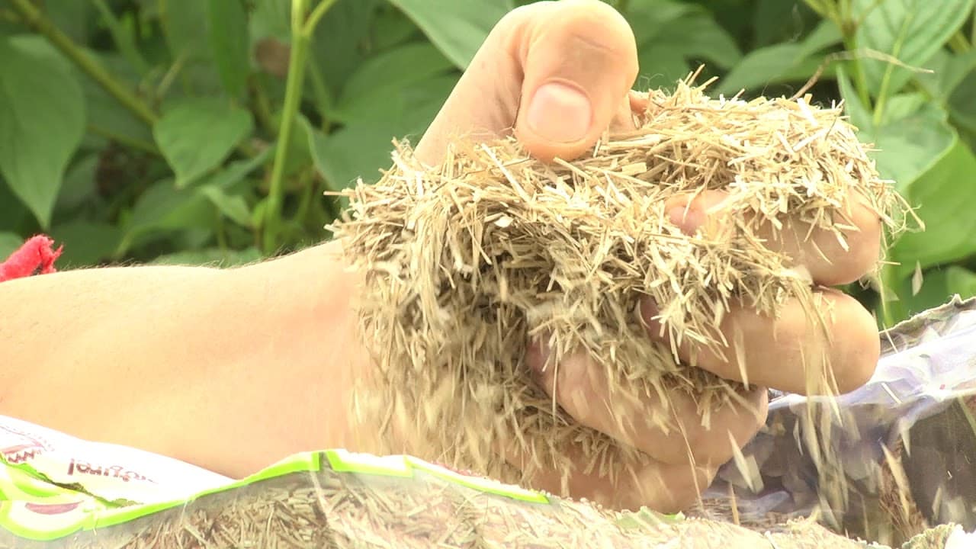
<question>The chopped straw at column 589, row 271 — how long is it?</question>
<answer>0.104 metres</answer>
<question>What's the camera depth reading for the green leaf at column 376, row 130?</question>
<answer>0.592 metres</answer>
